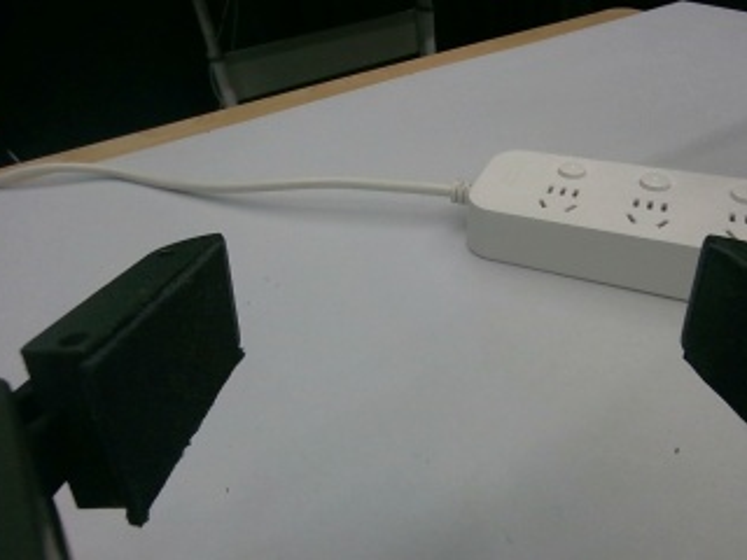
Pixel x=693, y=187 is 3 cm above the table.
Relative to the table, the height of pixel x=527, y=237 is 2 cm.
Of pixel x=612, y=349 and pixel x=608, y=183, pixel x=608, y=183 is higher.
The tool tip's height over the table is 10 cm.
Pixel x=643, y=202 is 3 cm above the table.
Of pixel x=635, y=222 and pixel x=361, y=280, pixel x=361, y=280 is lower.
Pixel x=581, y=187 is 3 cm above the table.
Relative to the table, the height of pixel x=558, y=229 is 3 cm.
